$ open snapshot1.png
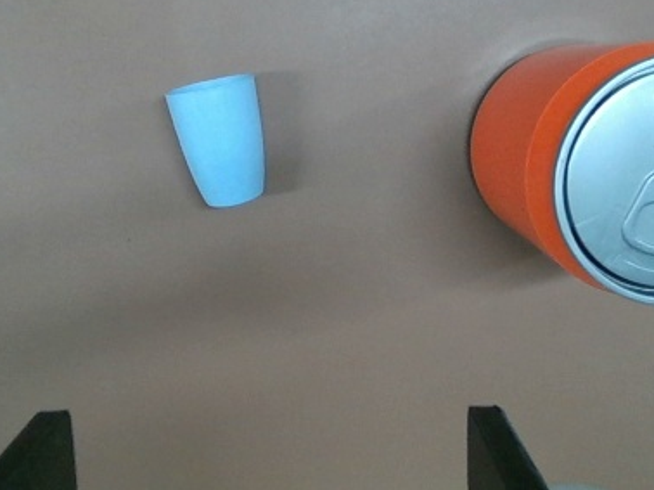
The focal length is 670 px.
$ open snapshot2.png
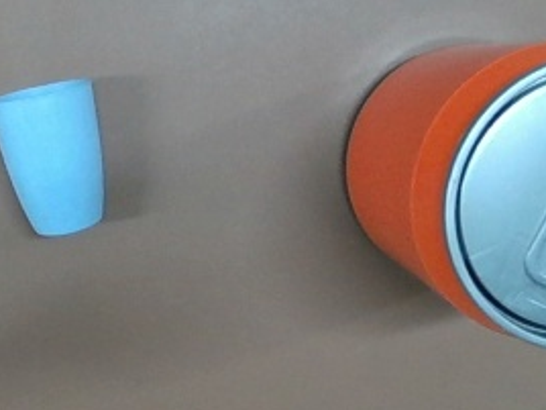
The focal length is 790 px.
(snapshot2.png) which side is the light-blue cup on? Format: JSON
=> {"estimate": "left"}
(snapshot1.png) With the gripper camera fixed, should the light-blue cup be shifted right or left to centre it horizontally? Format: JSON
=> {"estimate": "right"}
